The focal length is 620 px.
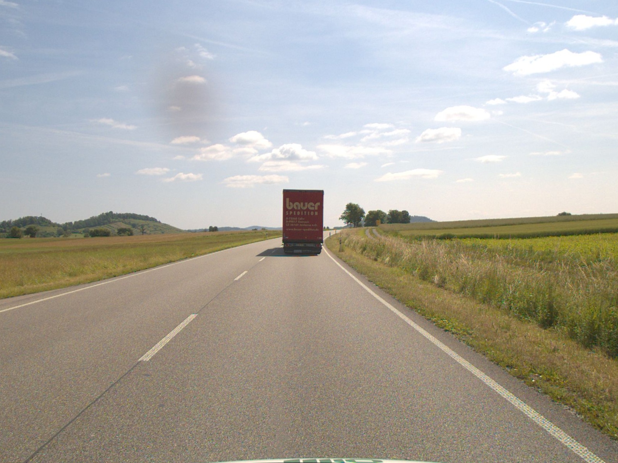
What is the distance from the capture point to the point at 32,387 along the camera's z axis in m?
6.02

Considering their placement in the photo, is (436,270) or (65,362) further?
(436,270)

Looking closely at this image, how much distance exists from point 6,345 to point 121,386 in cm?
314

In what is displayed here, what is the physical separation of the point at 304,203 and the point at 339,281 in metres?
19.7

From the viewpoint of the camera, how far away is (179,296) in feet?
46.7

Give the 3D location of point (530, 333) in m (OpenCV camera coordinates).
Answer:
(3.37, 1.49, 9.56)

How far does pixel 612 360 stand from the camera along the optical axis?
7.75 meters

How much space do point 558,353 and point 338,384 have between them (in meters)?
3.32

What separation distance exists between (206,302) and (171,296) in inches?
67.2

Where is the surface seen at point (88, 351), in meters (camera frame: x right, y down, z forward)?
(-2.76, 1.44, 7.78)

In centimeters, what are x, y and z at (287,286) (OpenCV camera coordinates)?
(-59, 144, 1701)

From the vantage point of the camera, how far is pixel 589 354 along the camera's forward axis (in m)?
7.91

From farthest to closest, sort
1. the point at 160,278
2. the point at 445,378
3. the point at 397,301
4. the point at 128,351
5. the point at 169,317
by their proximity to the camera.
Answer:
the point at 160,278, the point at 397,301, the point at 169,317, the point at 128,351, the point at 445,378

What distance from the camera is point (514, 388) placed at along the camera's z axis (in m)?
6.18

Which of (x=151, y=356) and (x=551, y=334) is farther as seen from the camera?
(x=551, y=334)

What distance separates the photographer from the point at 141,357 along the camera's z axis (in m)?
7.44

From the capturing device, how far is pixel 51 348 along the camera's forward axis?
315 inches

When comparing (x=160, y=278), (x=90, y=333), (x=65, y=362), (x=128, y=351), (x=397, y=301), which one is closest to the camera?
(x=65, y=362)

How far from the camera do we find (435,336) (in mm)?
9197

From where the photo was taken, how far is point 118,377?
6.35m

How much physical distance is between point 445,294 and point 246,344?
8387 mm

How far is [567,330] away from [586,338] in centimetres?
70
